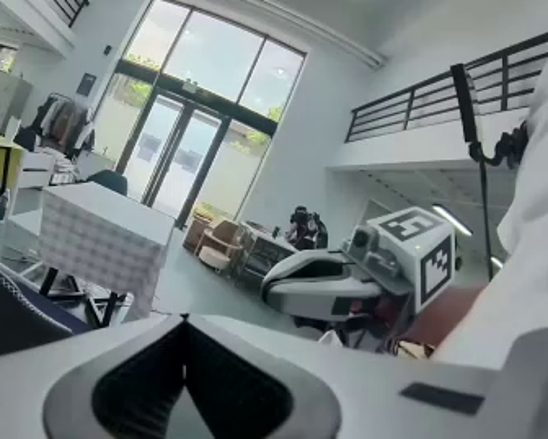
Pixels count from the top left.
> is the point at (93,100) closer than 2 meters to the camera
no
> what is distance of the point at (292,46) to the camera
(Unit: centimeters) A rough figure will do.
Looks like 447 centimeters.
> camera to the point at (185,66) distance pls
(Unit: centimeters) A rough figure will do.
I'd say 397 centimeters.
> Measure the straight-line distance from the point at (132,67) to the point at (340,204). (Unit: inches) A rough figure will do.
roughly 192 inches
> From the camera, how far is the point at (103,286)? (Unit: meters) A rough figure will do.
Somewhere near 0.99 meters.
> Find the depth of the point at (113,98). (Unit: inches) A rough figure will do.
Its depth is about 142 inches.
